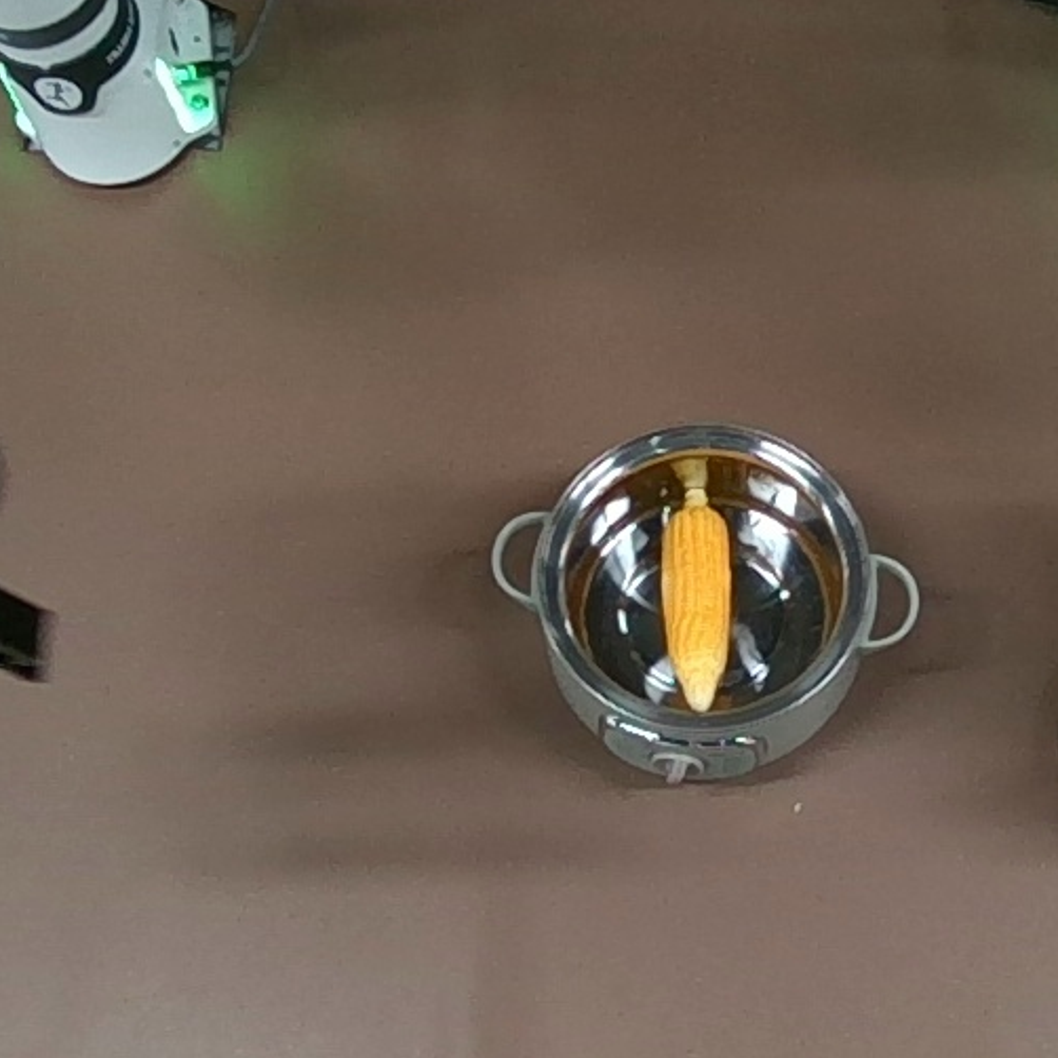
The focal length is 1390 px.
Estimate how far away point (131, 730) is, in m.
1.10
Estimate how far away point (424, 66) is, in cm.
131.3
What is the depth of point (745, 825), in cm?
106.3
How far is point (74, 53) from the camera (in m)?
1.15
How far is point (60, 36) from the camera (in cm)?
112.7
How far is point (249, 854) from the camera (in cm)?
105.6
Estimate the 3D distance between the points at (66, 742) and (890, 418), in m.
0.72
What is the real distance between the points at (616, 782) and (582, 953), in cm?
12.9
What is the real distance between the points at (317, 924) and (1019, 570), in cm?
61.9
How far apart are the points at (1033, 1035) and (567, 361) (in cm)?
66.1
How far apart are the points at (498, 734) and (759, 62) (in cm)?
67.7
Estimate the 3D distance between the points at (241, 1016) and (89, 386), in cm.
56.1
